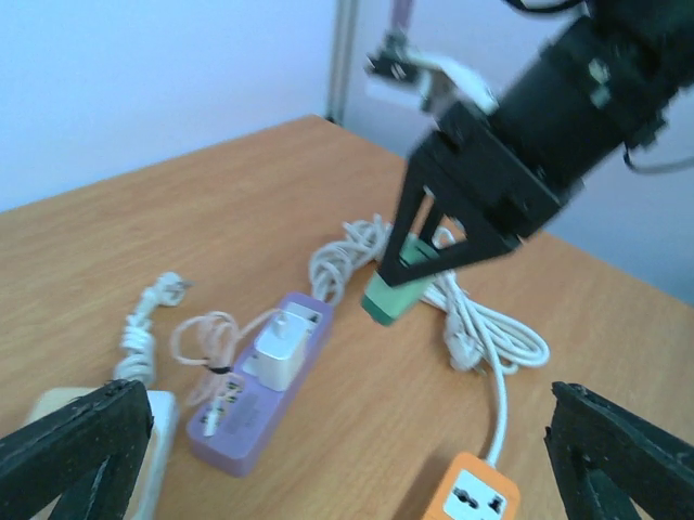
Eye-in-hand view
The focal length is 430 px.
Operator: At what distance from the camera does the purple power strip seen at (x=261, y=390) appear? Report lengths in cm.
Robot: 31.9 centimeters
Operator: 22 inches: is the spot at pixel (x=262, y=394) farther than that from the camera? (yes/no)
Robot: No
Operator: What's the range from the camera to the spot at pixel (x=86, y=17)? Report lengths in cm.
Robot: 44.8 centimeters
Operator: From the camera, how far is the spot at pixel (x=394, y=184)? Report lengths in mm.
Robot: 629 millimeters
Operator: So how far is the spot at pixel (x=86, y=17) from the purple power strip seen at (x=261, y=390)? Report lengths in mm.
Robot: 434 millimeters
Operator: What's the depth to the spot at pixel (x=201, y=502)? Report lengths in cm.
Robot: 28.4 centimeters
